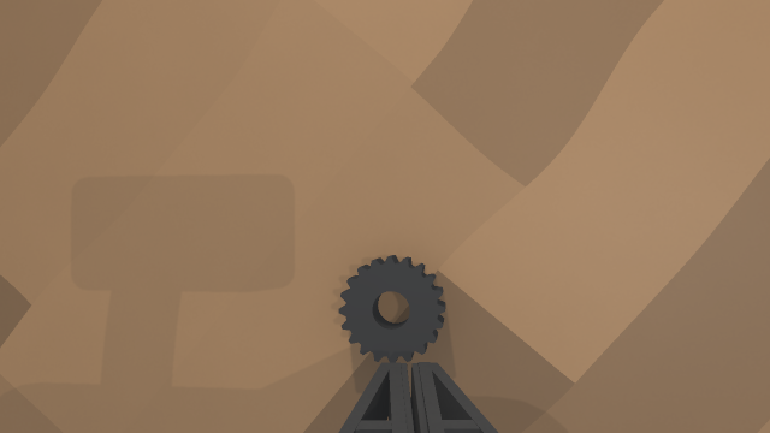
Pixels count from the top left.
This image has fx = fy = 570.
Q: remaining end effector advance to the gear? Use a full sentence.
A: To be level with the gear, the gripper must still advance 1.4 cm.
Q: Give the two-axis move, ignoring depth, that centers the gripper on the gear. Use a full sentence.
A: To aim the arm at the gear, jog it 0.4 cm left and 0.5 cm up.
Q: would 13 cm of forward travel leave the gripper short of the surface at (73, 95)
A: No
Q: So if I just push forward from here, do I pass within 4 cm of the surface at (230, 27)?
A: No
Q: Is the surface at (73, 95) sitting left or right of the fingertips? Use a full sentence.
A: Relative to the gripper, the surface at (73, 95) is on the left.
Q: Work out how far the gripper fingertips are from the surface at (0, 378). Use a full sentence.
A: Distance from the claw tips to the surface at (0, 378) is estimated at 11.9 cm.
